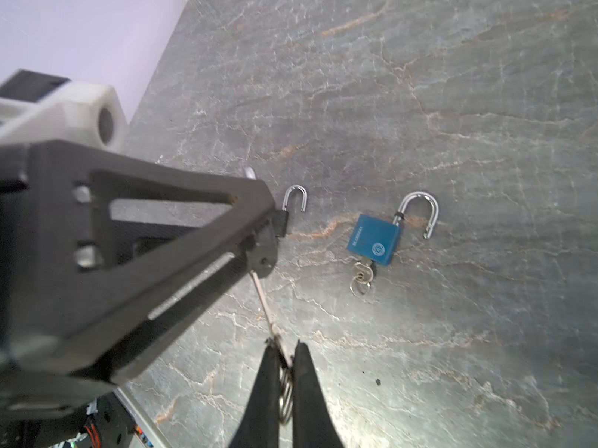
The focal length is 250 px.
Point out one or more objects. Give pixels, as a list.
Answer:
- key (262,297)

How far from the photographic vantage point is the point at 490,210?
0.214 m

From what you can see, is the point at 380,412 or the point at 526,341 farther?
the point at 380,412

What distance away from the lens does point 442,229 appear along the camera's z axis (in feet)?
0.735

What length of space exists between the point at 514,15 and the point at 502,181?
16.0 centimetres

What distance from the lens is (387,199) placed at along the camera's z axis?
0.819 ft

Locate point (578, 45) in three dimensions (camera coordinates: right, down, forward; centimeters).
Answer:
(23.1, -14.0, 21.8)

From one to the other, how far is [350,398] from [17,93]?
0.285 meters

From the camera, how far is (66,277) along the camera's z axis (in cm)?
6.0

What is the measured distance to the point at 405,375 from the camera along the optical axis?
0.208m

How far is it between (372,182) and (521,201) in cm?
11.4

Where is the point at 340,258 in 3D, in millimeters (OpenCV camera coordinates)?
(40, 31, 253)

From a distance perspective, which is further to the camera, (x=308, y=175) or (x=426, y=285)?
(x=308, y=175)

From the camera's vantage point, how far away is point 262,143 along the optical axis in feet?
1.105

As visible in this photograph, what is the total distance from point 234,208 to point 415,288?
0.183 m

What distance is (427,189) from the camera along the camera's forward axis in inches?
9.33

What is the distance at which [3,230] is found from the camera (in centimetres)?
6.1

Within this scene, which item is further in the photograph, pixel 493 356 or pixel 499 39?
pixel 499 39
